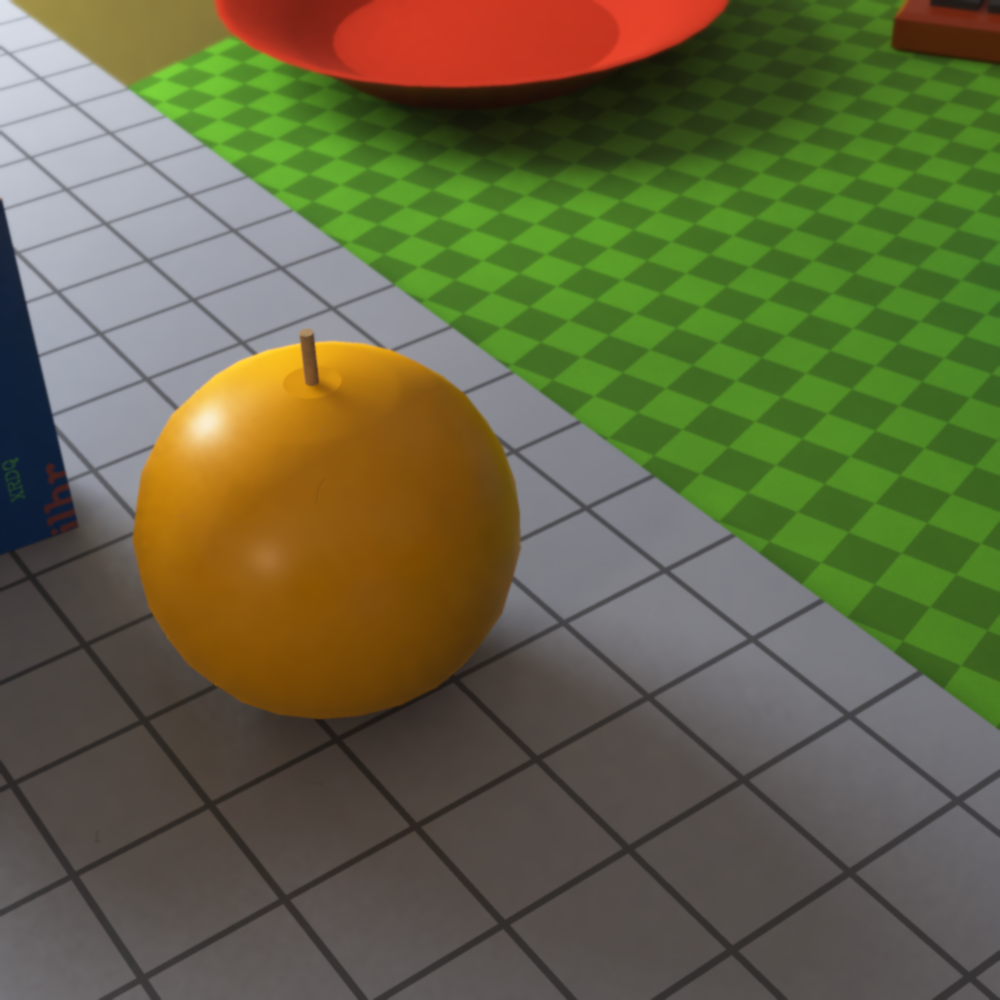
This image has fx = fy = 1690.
The image puts pixel (554, 522) at a depth of 36.8 centimeters.
The image puts pixel (28, 542) at a depth of 36.6 centimeters.
The image puts pixel (403, 758) at a depth of 31.4 centimeters.
The image puts pixel (612, 476) at a depth of 38.0 centimeters.
The image puts pixel (427, 479) at a depth of 28.8 centimeters.
The image puts pixel (939, 772) at a depth of 30.7 centimeters.
The segment joining pixel (403, 758) and pixel (939, 772) has a length of 9.8 centimeters.
